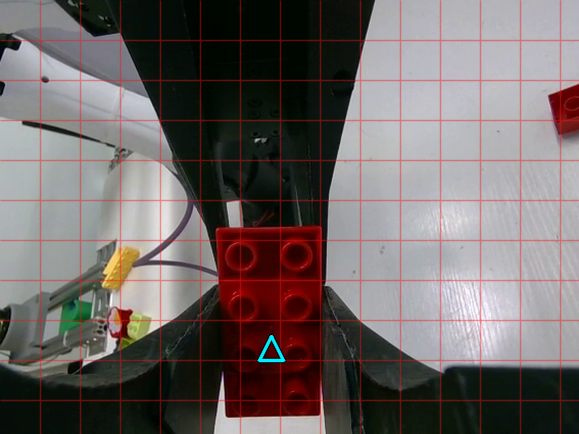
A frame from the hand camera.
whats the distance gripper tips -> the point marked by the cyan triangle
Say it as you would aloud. Three centimetres
